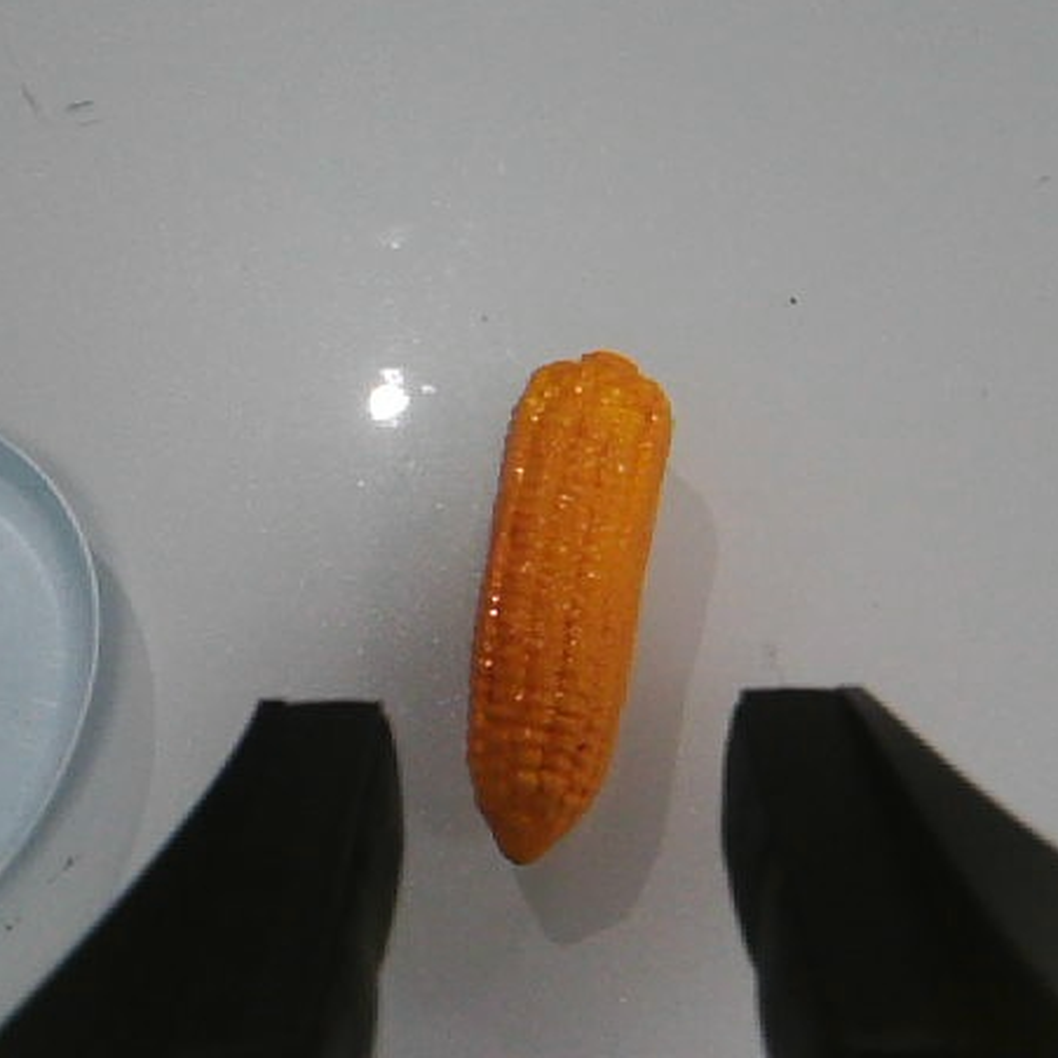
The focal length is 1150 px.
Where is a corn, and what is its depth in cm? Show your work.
Position in the image: (587, 435)
Edges: (515, 862), (603, 353)
Apparent size = sqrt((603 - 515)^2 + (862 - 353)^2) = 517 px
Real size ≈ 13.7 cm
Distance = focal length * real size / apparent size = 1150 * 13.7 / 517 = 30.5 cm
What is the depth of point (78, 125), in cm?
43.8
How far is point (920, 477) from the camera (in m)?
0.341
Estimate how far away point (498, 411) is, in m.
0.365
